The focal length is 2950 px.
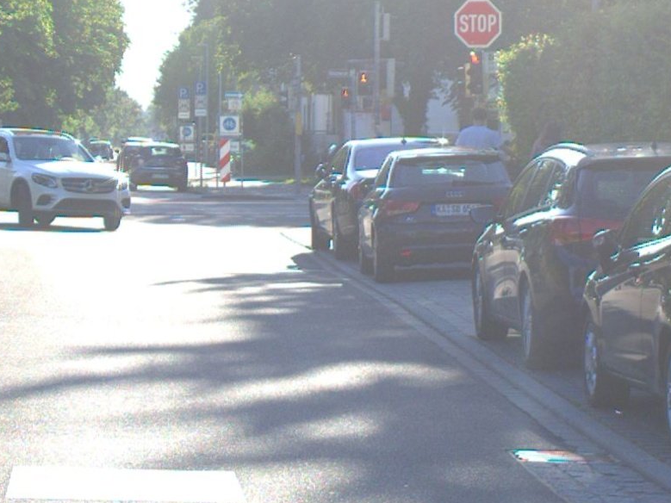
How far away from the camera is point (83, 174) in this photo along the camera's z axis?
49.6 meters

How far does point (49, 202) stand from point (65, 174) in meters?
0.54

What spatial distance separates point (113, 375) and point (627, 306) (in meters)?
3.81

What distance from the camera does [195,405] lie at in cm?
1743

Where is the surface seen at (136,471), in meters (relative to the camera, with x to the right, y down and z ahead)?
(-0.94, 1.03, 13.94)

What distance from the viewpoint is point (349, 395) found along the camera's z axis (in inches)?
720

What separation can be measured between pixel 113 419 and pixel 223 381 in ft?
8.74

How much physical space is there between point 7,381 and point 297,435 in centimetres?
344

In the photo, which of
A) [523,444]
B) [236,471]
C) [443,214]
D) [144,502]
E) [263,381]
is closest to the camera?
[144,502]

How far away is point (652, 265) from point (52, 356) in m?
5.80

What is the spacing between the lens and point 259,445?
15285 millimetres

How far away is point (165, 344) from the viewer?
21.8 metres

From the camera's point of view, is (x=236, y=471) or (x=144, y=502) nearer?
(x=144, y=502)

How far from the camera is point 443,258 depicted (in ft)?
101

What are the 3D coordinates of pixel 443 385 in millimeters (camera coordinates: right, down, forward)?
(697, 863, 19237)

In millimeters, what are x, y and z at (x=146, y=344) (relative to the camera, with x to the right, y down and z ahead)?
(-1391, 687, 21767)

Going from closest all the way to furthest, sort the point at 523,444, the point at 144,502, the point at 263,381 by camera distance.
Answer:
1. the point at 144,502
2. the point at 523,444
3. the point at 263,381

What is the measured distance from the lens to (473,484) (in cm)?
1380

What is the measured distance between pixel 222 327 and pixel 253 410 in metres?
6.79

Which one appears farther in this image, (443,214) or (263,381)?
(443,214)

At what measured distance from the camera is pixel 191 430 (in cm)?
1602

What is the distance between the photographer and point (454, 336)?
2364cm

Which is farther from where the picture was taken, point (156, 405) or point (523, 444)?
point (156, 405)
